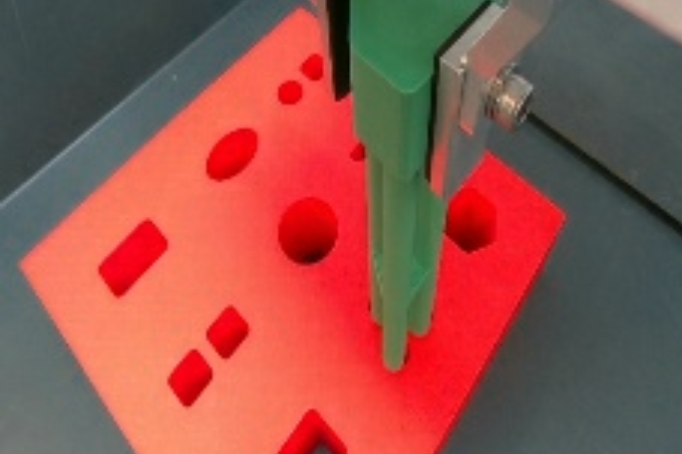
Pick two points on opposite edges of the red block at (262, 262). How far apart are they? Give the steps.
Actual size: about 22.6 cm
Edges: (150, 141), (436, 450)
Size in pixels = sqrt((436 - 150)^2 + (450 - 141)^2) = 421 px
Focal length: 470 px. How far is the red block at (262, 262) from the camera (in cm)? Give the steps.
Distance from the camera = focal length * actual size / size in pixels = 470 * 22.6 / 421 = 25.2 cm
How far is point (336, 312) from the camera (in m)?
0.252
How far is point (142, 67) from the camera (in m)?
0.389
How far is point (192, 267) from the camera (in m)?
0.263
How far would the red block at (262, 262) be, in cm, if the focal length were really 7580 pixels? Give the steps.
Distance from the camera = focal length * actual size / size in pixels = 7580 * 22.6 / 421 = 406.9 cm
